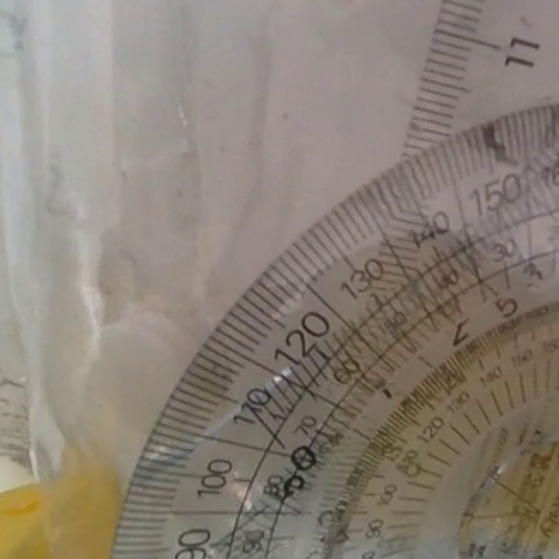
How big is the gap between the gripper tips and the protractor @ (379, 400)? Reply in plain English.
The protractor @ (379, 400) lies roughly 2.3 centimeters from the fingertips.
